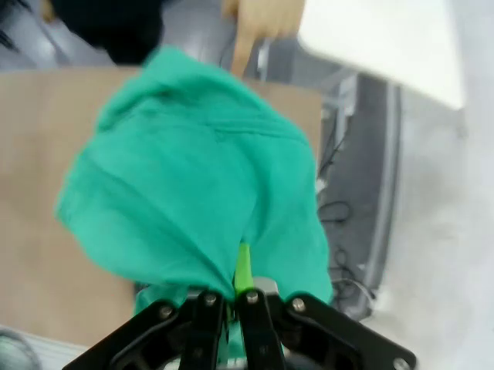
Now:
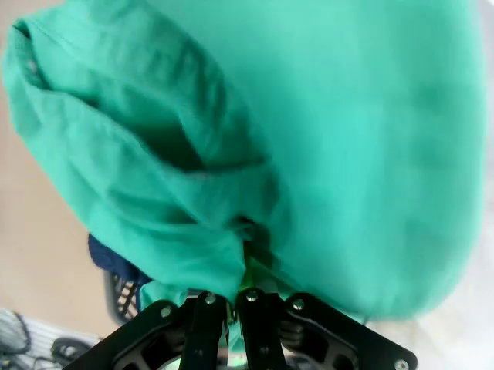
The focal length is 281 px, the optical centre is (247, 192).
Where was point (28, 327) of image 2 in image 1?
[40, 364]
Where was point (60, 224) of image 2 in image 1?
[90, 264]
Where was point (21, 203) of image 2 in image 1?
[61, 251]
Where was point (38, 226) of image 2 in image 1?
[73, 266]
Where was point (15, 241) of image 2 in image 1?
[52, 278]
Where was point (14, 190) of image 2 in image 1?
[55, 241]
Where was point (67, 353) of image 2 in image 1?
out of view
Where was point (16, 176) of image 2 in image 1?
[58, 232]
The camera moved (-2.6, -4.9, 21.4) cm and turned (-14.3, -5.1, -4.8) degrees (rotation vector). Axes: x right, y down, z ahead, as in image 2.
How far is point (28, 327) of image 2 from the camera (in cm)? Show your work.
Match in image 1: (40, 364)
Lens distortion: too large to triangulate
Estimated depth: about 52.8 cm
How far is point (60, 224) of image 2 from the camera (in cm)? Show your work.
Match in image 1: (90, 264)
Lens distortion: too large to triangulate
Estimated depth: about 30.4 cm
